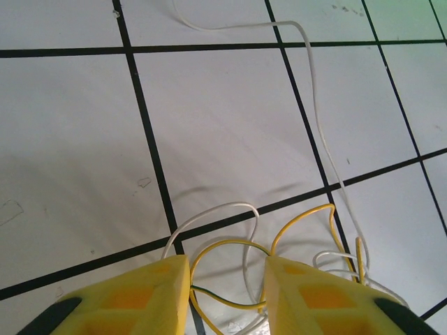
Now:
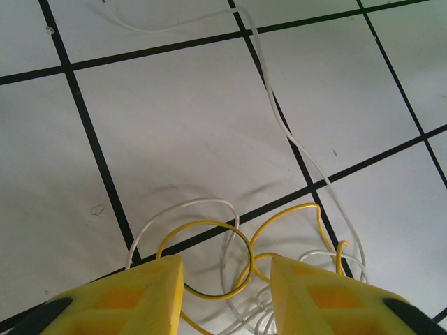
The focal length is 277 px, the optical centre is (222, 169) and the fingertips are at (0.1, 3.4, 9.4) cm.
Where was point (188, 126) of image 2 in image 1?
[228, 120]
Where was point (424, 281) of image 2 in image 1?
[415, 284]
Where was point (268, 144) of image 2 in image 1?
[294, 145]
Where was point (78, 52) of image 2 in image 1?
[139, 38]
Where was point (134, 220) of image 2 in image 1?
[176, 197]
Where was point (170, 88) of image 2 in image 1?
[215, 83]
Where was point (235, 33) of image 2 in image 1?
[272, 44]
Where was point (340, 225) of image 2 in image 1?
[349, 226]
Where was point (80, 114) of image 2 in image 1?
[136, 93]
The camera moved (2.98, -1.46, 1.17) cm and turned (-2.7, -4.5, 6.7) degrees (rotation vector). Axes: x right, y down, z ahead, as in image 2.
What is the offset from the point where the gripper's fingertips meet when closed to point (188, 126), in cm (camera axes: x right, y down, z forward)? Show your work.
In image 1: (228, 120)
Lens distortion: small
Without the rotation = (228, 120) rotated by (2.7, 4.5, -6.7) degrees = (243, 105)
Parallax in x = 243 - 188 = 55 px
Pixels from centre = 243 - 222 = 21 px
Depth = (focal length * move right - pixels from centre * move ahead) / parallax = (277 * 2.98 - 21 * 1.17) / 55 = (825.46 - 24.57) / 55 = 800.89 / 55 = 14.6 cm
Right of the camera = (x - centre x) * depth / focal length = (188 - 222) * 14.6 / 277 = -1.8 cm
Down from the camera = (y - centre y) * depth / focal length = (126 - 169) * 14.6 / 277 = -2.3 cm
Offset = (right, down, depth) - fingertips = (-1.8, -2.3, 14.6) - (0.1, 3.4, 9.4) = (-1.9, -5.7, 5.2) cm
Would closing now pinch that exact spot? no
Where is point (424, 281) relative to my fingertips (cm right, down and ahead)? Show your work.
In image 1: (415, 284)
Lens distortion: small
Without the rotation = (415, 284) rotated by (2.7, 4.5, -6.7) degrees = (458, 250)
Parallax in x = 458 - 424 = 34 px
Pixels from centre = 458 - 222 = 236 px
Depth = (focal length * move right - pixels from centre * move ahead) / parallax = (277 * 2.98 - 236 * 1.17) / 34 = (825.46 - 276.12) / 34 = 549.34 / 34 = 16.2 cm
Right of the camera: about 12.0 cm
Down from the camera: about 6.6 cm
Offset = (right, down, depth) - fingertips = (12.0, 6.6, 16.2) - (0.1, 3.4, 9.4) = (11.9, 3.2, 6.8) cm
Would closing now pinch that exact spot? no
